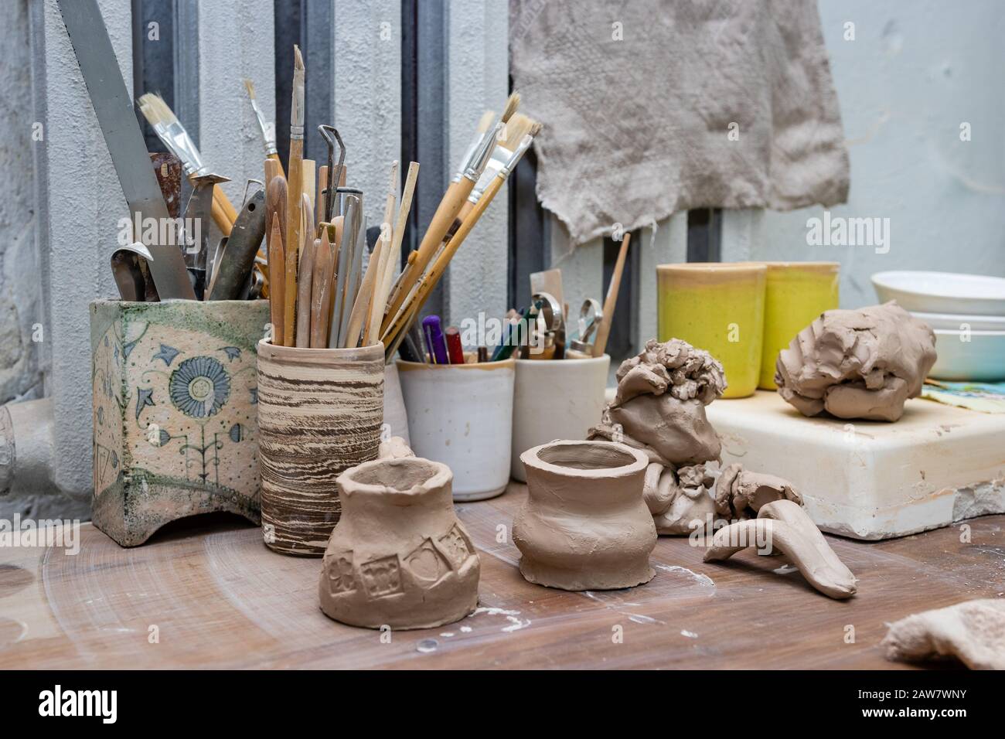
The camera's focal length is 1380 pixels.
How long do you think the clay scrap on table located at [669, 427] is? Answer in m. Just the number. 0.127
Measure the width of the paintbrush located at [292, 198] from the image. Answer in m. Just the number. 0.010
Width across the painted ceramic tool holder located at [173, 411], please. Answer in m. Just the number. 0.103
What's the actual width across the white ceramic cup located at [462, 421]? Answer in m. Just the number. 0.078
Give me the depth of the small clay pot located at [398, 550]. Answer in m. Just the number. 0.758
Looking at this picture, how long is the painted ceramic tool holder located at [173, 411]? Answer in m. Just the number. 0.156
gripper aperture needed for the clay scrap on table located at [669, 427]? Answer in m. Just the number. 0.083
